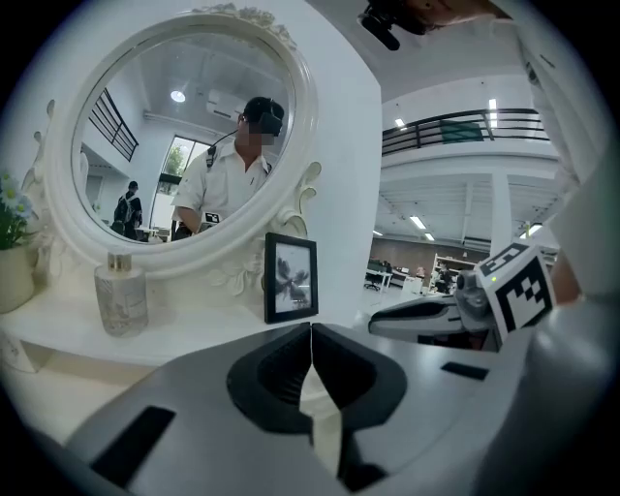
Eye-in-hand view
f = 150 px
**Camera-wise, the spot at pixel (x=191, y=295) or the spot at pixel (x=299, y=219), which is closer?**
spot at pixel (x=191, y=295)

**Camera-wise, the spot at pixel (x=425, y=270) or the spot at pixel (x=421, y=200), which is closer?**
spot at pixel (x=421, y=200)

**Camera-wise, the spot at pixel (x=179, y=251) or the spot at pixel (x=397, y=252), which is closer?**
spot at pixel (x=179, y=251)

